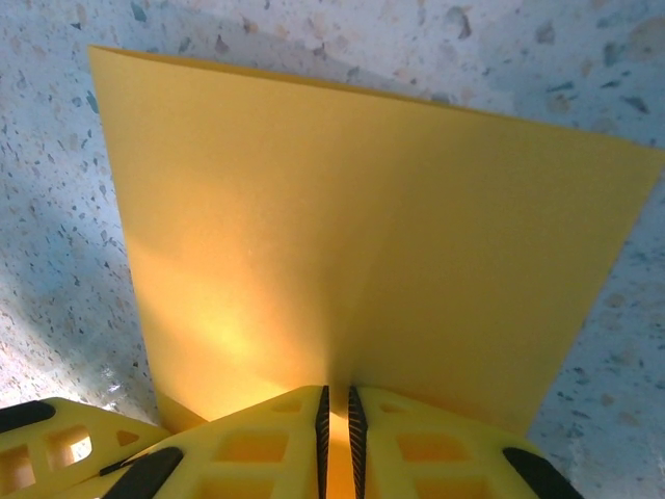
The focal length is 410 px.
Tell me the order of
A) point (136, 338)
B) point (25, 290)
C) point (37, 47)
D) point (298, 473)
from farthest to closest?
point (25, 290)
point (136, 338)
point (37, 47)
point (298, 473)

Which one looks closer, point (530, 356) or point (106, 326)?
point (530, 356)

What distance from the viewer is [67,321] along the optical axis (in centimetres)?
14.2

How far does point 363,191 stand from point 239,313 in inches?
1.76

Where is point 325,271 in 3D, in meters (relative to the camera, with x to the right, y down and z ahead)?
(-0.002, 0.004, 0.080)

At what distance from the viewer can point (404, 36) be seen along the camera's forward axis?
0.061 meters

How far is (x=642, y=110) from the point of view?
0.169 feet

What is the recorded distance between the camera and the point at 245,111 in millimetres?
73

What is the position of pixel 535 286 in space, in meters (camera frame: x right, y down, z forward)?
(0.032, 0.005, 0.064)

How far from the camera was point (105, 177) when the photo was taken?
0.341ft

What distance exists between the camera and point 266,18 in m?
0.069

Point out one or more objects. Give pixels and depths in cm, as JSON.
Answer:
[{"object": "paper sheet", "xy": [364, 229], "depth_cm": 7.3}]

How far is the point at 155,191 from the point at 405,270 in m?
0.059

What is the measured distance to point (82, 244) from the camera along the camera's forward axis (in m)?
0.120

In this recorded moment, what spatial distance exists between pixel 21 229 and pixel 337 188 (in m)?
0.121

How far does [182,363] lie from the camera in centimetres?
11.5

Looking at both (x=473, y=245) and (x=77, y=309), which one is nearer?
(x=473, y=245)

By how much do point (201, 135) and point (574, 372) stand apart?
8.0 cm
